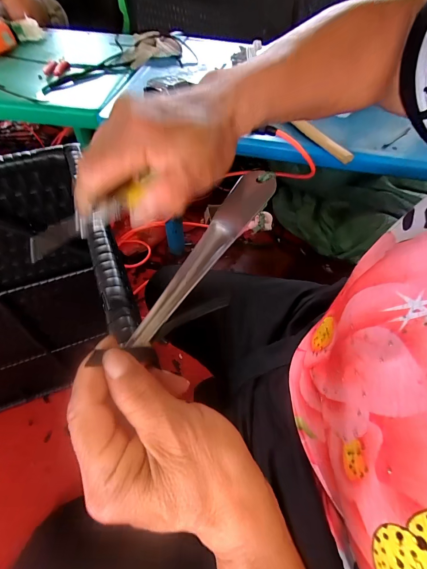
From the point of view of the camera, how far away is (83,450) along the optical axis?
0.12 meters

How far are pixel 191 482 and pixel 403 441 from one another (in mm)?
112

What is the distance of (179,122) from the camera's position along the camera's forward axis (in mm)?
164

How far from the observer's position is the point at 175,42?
83.3 centimetres

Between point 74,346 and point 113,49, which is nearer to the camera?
point 74,346

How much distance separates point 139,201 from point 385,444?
19.0cm

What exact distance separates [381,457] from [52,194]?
42.4cm

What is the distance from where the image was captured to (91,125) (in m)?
0.68

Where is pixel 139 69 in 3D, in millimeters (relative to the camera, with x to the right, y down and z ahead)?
(-200, -575, 772)

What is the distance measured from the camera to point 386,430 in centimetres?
15.8

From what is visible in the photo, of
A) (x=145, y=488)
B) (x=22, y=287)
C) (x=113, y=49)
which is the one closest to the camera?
(x=145, y=488)

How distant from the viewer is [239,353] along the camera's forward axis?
0.37 metres

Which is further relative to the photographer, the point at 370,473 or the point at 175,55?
the point at 175,55

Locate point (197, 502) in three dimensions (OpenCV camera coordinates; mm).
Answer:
(-7, 92, 119)

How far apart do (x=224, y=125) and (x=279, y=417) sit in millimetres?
260

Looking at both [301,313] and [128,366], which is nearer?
[128,366]

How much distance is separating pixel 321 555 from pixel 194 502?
7.78 inches

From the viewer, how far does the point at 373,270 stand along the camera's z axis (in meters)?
0.22

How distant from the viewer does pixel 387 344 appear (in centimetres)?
17.8

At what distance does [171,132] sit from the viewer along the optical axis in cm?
16.3

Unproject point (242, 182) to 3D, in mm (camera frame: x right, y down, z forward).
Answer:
(22, -77, 220)

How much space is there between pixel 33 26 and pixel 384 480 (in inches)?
53.92

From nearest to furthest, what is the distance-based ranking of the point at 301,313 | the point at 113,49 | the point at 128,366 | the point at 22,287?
the point at 128,366, the point at 301,313, the point at 22,287, the point at 113,49
